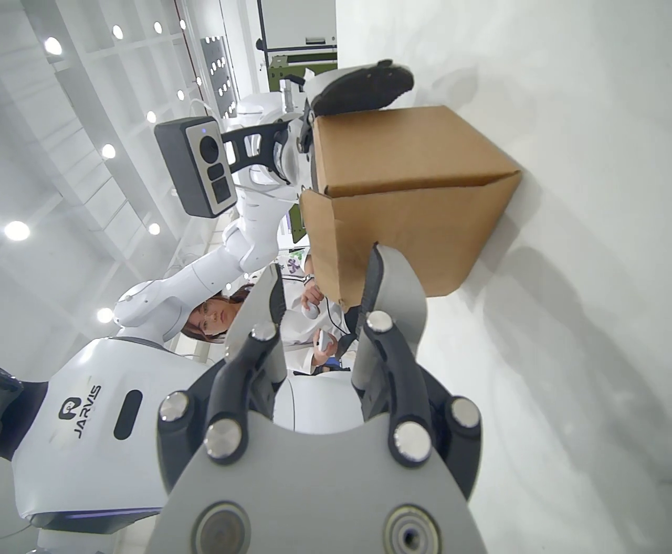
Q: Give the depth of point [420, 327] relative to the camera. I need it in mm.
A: Approx. 88 millimetres.
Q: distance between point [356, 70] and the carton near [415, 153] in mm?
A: Approx. 51 millimetres.
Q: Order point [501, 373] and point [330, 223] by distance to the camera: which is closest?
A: Point [330, 223].
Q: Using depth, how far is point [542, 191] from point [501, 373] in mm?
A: Approx. 96 millimetres.
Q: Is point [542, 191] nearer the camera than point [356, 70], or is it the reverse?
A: Point [542, 191].
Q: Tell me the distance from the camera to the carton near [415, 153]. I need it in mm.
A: Approx. 109 millimetres.
